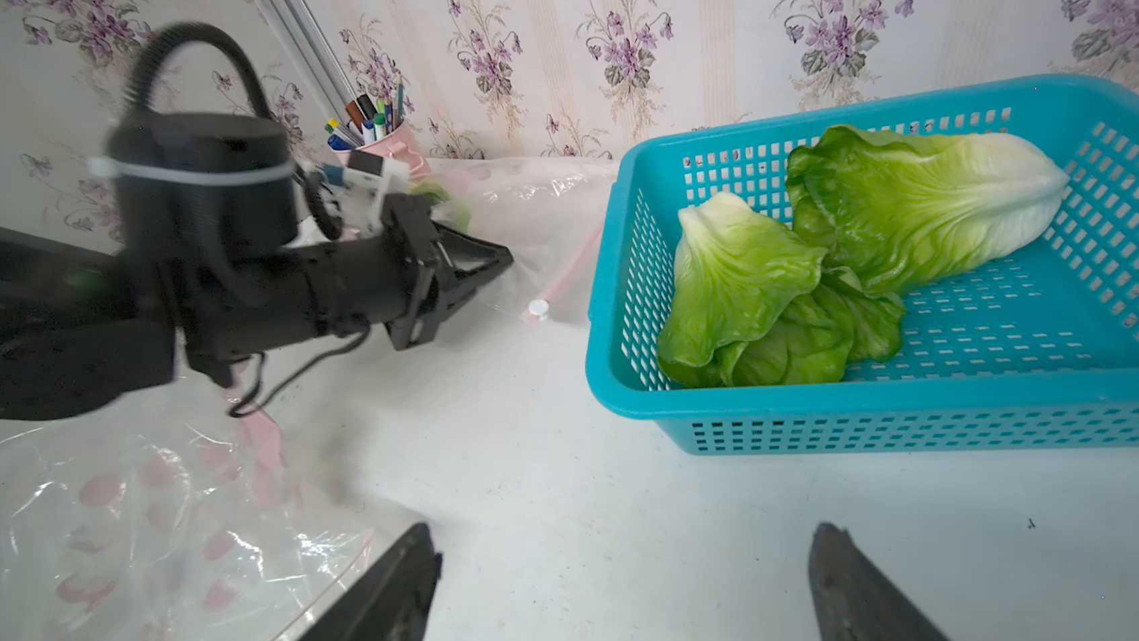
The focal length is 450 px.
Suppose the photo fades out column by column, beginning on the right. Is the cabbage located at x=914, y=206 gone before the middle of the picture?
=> Yes.
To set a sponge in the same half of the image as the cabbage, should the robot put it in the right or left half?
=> Right.
